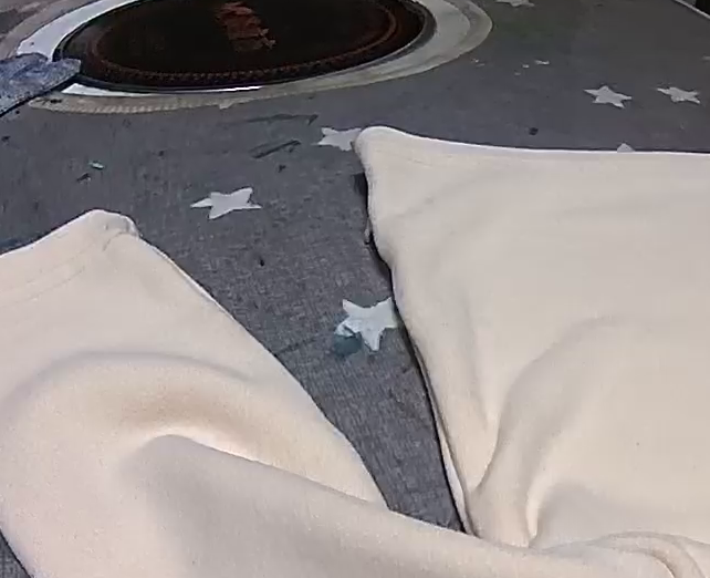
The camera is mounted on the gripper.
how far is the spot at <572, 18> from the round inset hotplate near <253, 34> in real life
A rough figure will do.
0.21 m

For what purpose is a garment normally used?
Wearing on the body.

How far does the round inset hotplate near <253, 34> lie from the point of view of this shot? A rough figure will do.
0.49 m

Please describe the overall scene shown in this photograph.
A cream-coloured fabric item, apparently a garment, lies spread across a grey surface decorated with white stars. A dark, round object with a pale ring around it is near the top left, and a piece of blue fabric is partly visible at the left edge.

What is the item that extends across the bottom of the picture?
A cream-coloured cloth item, apparently a garment.

